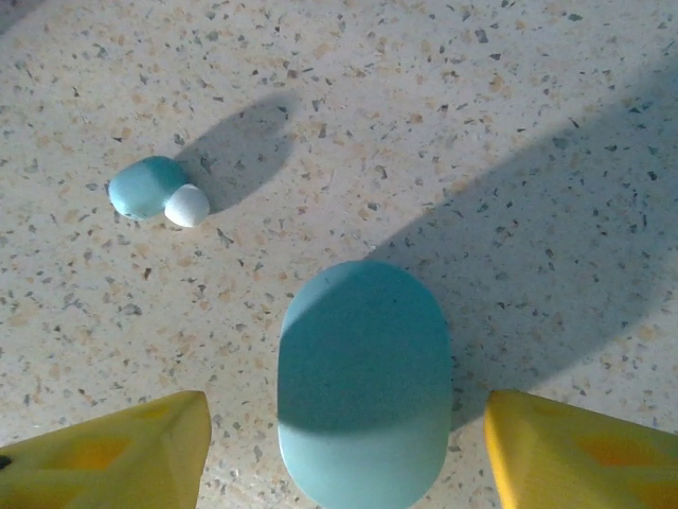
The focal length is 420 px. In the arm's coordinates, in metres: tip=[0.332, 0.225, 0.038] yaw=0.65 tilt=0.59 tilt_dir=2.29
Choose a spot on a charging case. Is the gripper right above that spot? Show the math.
Charging case: at (362, 383)
Where the gripper would land: (347, 411)
Offset right in the picture ≈ 0.003 m
Offset up in the picture ≈ 0.006 m
Picture right, in the arm's axes = (cos(yaw), sin(yaw)) = (cos(0.65), sin(0.65)) = (0.796, 0.605)
Picture up, in the arm's axes = (-sin(yaw), cos(yaw)) = (-0.605, 0.796)
Move = offset right * picture right + offset up * picture up = 0.003 * (0.796, 0.605) + 0.006 * (-0.605, 0.796) = (-0.001, 0.007) m
Goal = tip + move = (0.332, 0.225) + (-0.001, 0.007) = (0.331, 0.232) m
Distance to move = sqrt((-0.001)^2 + 0.007^2) = 0.007 m
Lined up (within 0.02 m)? 0.007 < 0.02, so yes
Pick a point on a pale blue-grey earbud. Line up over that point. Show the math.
Pale blue-grey earbud: at (157, 191)
Where the gripper would land: (347, 411)
Offset right in the picture ≈ -0.053 m
Offset up in the picture ≈ 0.056 m
Picture right, in the arm's axes = (cos(yaw), sin(yaw)) = (cos(0.65), sin(0.65)) = (0.796, 0.605)
Picture up, in the arm's axes = (-sin(yaw), cos(yaw)) = (-0.605, 0.796)
Move = offset right * picture right + offset up * picture up = -0.053 * (0.796, 0.605) + 0.056 * (-0.605, 0.796) = (-0.076, 0.013) m
Goal = tip + move = (0.332, 0.225) + (-0.076, 0.013) = (0.256, 0.238) m
Distance to move = sqrt((-0.076)^2 + 0.013^2) = 0.077 m
Lined up already (within 0.02 m)? 0.077 >= 0.02, so no
